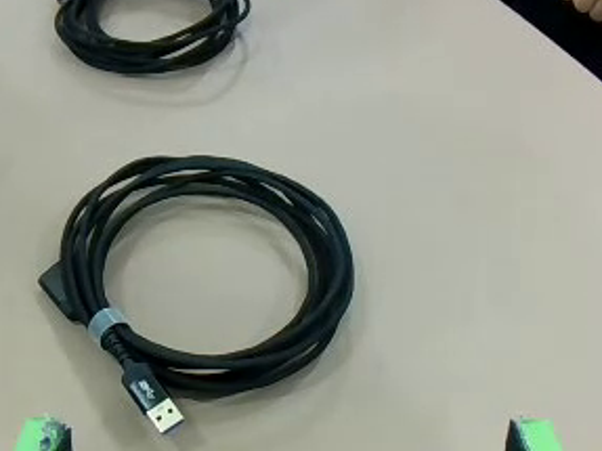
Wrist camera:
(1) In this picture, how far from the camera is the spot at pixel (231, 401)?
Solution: 34.9 cm
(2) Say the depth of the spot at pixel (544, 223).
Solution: 45.2 cm
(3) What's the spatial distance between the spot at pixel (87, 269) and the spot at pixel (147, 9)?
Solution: 27.2 cm
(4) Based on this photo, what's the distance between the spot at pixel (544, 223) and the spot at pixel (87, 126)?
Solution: 29.3 cm
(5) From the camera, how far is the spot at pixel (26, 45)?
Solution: 52.5 cm
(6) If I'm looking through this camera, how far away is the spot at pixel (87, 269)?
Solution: 37.3 cm
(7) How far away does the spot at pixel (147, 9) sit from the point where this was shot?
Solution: 56.6 cm
